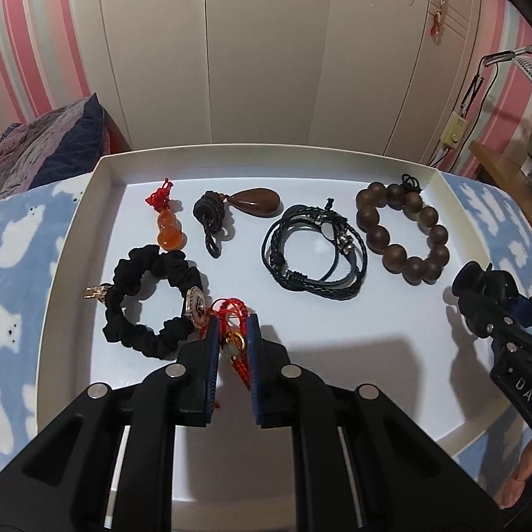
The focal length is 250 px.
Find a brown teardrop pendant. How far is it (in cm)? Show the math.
Pixel: (258, 202)
Opposite edges: (228, 202), (280, 202)
Size in pixels = 280 - 228 = 52 px
True size: about 3.8 cm
Distance = focal length * true size / size in pixels = 250 * 3.8 / 52 = 18.3 cm
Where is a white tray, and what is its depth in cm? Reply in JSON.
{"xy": [399, 337], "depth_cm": 13.8}
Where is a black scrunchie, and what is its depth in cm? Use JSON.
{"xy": [145, 259], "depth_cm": 14.4}
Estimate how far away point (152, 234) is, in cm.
17.4
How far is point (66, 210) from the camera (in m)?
0.186
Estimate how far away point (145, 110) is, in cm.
74.6
